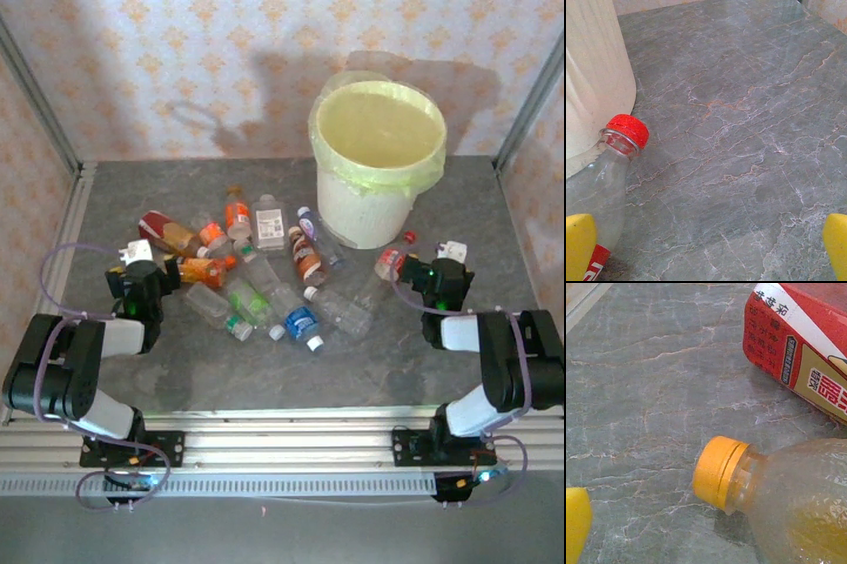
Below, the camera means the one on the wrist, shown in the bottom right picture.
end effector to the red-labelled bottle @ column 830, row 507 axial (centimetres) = 0.9
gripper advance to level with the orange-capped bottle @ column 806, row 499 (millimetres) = 14
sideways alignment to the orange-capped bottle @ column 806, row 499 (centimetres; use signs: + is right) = +2.3
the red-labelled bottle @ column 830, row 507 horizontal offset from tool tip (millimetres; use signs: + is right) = +31
